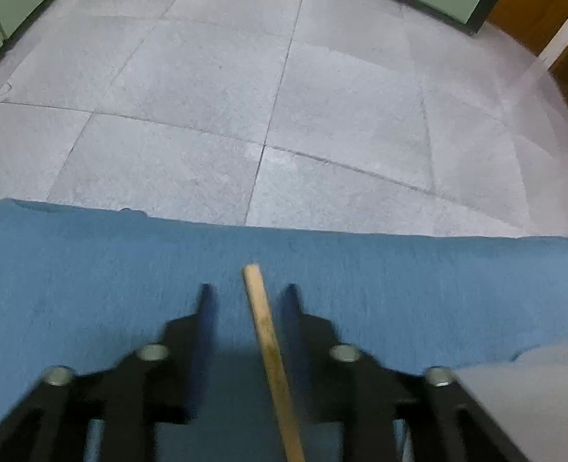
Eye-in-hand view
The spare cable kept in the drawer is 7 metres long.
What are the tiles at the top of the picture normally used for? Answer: They are normally used to cover a floor with a hard, easy-to-clean surface.
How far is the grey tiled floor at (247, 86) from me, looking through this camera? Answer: approx. 0.849 m
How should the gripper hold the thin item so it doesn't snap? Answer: Gently, without bending it.
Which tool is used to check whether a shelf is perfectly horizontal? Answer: A spirit level.
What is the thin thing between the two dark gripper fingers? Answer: It is a thin, pale wooden stick.
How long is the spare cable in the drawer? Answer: The spare cable is 7 metres long.
